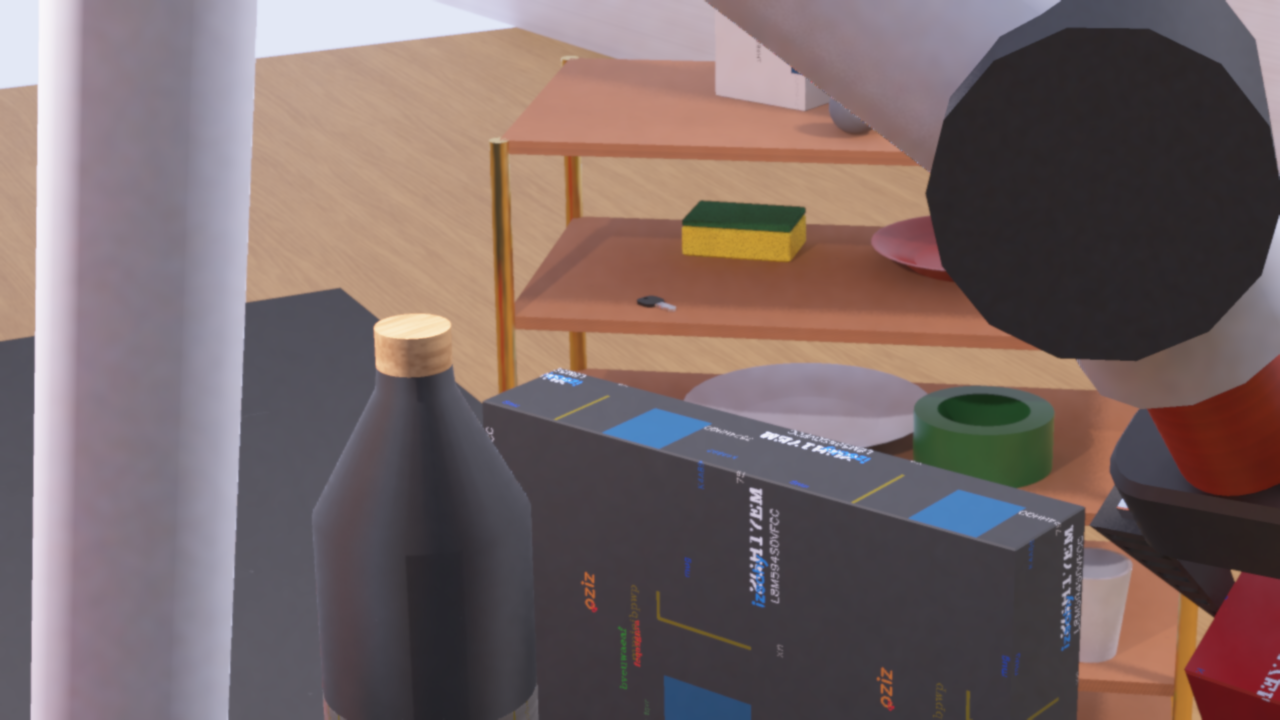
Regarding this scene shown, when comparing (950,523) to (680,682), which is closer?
(950,523)

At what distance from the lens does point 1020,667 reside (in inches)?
45.15

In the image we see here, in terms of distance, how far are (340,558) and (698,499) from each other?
23.8 centimetres

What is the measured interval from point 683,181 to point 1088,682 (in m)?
2.571

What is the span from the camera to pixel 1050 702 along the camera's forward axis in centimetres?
117.6

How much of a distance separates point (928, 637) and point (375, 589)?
0.265 m

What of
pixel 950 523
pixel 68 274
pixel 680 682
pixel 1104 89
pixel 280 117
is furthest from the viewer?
pixel 280 117

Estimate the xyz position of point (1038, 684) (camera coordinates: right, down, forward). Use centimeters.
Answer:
(17.5, 14.2, 116.3)

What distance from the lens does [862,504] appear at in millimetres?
1171

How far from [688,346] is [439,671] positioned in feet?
9.092

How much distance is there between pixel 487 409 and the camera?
130.3 centimetres

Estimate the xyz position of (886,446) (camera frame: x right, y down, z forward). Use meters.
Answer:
(0.207, 0.072, 2.226)

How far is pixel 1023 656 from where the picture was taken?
1.147 metres

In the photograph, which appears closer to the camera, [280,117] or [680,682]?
[680,682]

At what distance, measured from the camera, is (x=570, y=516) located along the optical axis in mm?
1286

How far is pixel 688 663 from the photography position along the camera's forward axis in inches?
49.72

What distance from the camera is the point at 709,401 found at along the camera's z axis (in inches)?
90.38

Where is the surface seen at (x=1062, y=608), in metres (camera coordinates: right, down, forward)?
(0.186, 0.109, 1.167)

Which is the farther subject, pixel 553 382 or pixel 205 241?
pixel 553 382

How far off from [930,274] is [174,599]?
1.330 metres

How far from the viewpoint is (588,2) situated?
218.72 inches

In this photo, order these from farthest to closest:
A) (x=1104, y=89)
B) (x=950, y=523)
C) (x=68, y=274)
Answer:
1. (x=950, y=523)
2. (x=68, y=274)
3. (x=1104, y=89)

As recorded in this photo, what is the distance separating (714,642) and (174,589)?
390mm
